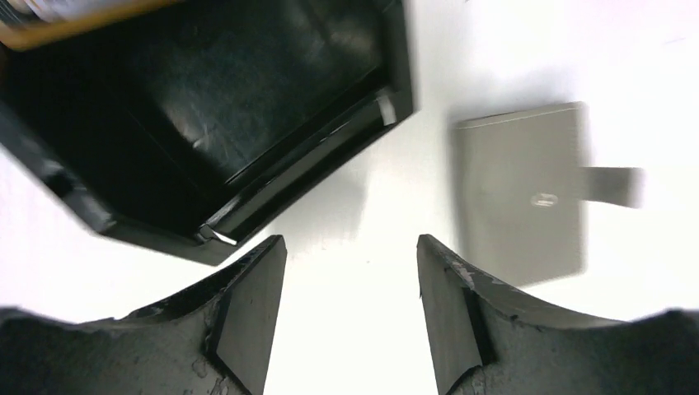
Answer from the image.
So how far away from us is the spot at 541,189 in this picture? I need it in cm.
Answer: ~21.9 cm.
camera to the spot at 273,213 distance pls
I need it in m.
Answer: ~0.161 m.
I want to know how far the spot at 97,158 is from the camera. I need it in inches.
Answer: ~4.8 in.
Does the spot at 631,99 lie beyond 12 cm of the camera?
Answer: Yes.
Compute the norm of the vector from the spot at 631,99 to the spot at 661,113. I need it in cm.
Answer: ~2.8 cm.
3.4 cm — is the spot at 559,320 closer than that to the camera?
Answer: No.
